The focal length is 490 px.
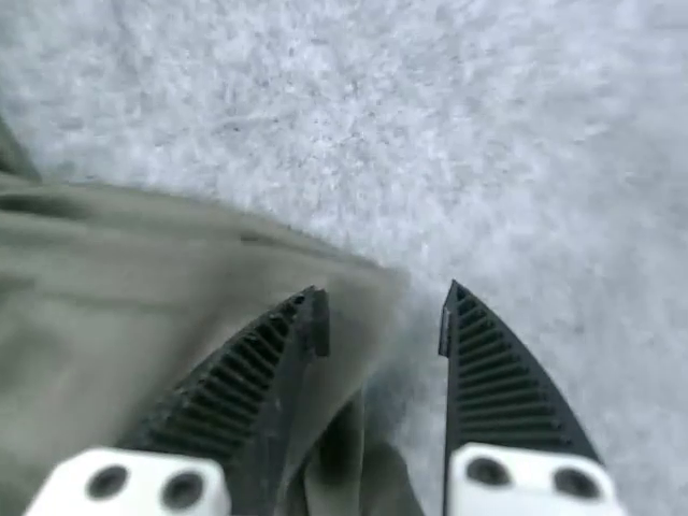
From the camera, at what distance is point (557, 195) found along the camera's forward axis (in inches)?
5.05

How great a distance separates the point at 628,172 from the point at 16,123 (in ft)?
0.502

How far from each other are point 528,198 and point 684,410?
0.316ft

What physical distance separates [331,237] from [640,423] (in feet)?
0.398

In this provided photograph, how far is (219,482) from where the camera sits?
0.240 ft

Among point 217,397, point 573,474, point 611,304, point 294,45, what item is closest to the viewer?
point 573,474

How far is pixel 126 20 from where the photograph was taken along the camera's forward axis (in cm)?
11.0

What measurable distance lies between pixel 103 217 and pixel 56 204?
0.038ft

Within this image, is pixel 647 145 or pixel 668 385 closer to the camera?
pixel 647 145

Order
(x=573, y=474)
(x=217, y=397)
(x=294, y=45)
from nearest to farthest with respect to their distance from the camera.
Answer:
(x=573, y=474) < (x=217, y=397) < (x=294, y=45)

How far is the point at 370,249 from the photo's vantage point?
134 mm

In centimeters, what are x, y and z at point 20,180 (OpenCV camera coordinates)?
(-7.9, -1.8, 12.2)

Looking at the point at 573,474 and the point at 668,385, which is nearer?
the point at 573,474

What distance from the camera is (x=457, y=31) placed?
112 mm

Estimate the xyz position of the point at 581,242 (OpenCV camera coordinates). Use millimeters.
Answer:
(66, -2, 134)

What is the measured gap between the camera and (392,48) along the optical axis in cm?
11.4

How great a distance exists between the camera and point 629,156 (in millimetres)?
125

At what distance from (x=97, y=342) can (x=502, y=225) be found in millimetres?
114

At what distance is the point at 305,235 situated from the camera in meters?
0.131

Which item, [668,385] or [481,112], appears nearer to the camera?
[481,112]

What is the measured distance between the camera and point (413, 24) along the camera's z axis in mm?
112

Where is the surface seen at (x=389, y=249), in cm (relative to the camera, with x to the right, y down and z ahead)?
(1.4, 0.0, 13.4)
